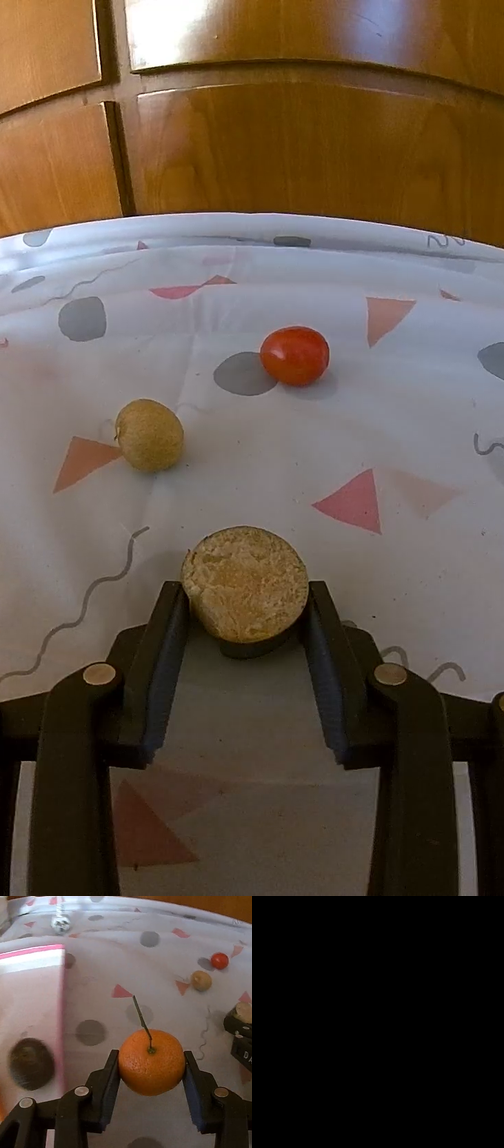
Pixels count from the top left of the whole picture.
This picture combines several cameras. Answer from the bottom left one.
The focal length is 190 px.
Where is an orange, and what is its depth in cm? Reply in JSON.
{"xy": [151, 1061], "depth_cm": 9.6}
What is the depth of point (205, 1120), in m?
0.063
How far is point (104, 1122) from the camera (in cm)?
6.6
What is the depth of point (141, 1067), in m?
0.095
